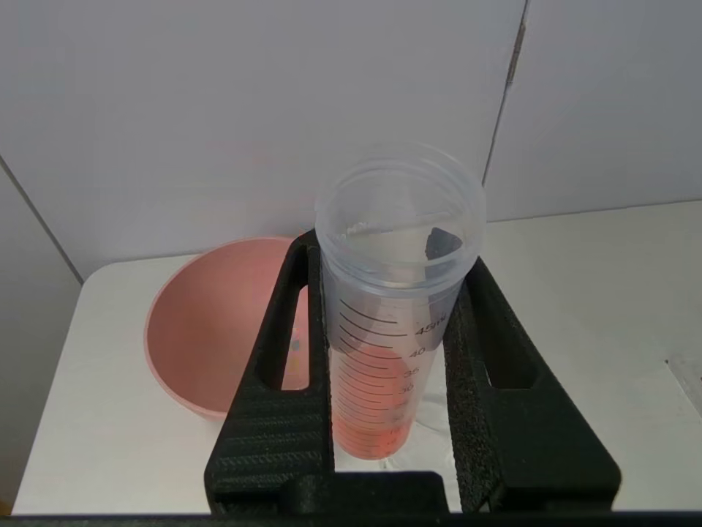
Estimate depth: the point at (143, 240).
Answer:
446 millimeters
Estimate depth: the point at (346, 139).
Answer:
395 millimeters
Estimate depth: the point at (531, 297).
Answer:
432 millimeters
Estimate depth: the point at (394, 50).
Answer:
343 millimeters
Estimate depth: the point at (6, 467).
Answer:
808 millimeters
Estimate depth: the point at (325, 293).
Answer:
110 millimeters
